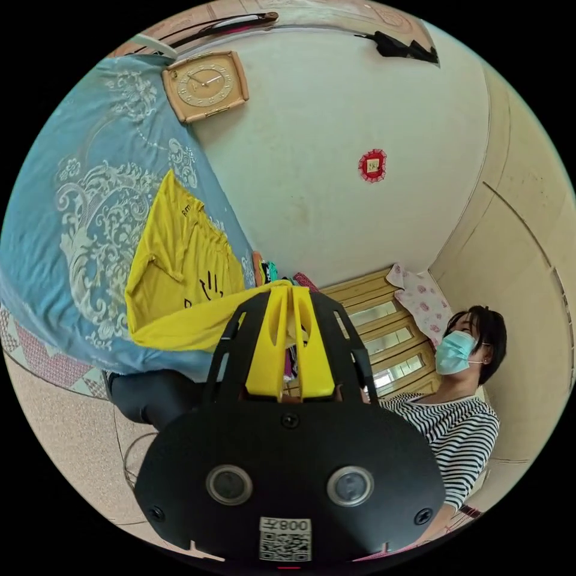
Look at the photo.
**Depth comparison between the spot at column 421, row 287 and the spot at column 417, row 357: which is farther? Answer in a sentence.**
Comparing the spot at column 417, row 357 and the spot at column 421, row 287, the more distant object is the spot at column 421, row 287.

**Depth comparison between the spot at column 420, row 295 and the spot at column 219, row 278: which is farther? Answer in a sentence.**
Comparing the spot at column 219, row 278 and the spot at column 420, row 295, the more distant object is the spot at column 420, row 295.

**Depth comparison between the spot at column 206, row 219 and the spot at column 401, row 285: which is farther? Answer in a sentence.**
Comparing the spot at column 401, row 285 and the spot at column 206, row 219, the more distant object is the spot at column 401, row 285.

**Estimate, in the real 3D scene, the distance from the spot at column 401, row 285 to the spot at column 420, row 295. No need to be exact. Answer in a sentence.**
The direct distance between the spot at column 401, row 285 and the spot at column 420, row 295 works out to 32 centimetres.

